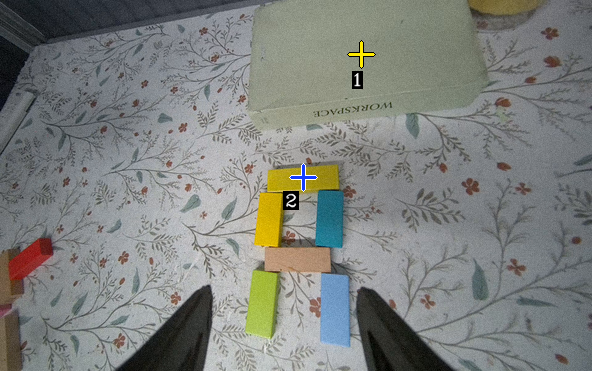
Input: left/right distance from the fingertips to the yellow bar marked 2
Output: 0.02 meters to the right to line up with the yellow bar marked 2.
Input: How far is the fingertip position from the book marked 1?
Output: 0.27 meters away.
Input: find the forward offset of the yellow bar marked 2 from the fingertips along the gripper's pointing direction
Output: Approx. 0.17 meters.
